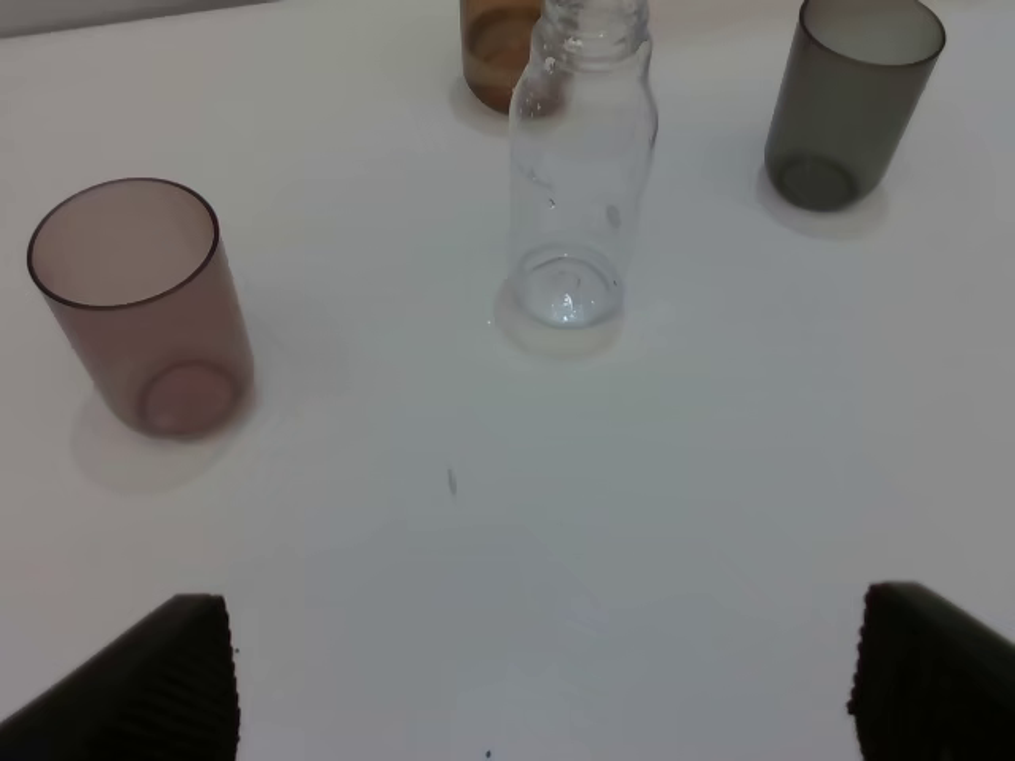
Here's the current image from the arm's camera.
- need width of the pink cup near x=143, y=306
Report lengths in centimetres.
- 6.5 centimetres.
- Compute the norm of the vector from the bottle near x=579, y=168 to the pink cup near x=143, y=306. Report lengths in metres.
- 0.180 metres.
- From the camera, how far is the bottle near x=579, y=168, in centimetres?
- 40.1 centimetres.
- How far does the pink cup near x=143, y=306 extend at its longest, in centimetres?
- 11.2 centimetres.
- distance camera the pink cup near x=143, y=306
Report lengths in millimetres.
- 347 millimetres.
